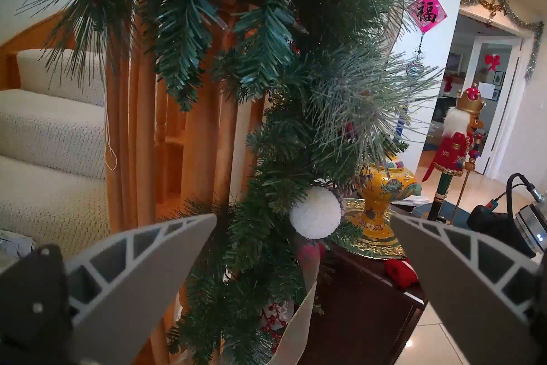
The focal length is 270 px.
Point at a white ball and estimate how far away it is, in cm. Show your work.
Pixel: (314, 217)
Endpoints: (300, 234), (334, 194)
Size in the image = √((334 - 300)² + (234 - 194)²) = 52 px
Real size ≈ 6.7 cm
Depth = focal length · real size / size in the image = 270 · 6.7 / 52 = 34.8 cm
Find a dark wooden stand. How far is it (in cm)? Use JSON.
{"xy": [359, 336], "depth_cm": 52.9}
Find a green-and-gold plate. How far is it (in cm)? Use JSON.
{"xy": [388, 248], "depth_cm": 57.1}
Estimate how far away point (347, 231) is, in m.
0.41
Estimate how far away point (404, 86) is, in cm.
25.2
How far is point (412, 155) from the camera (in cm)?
220.2
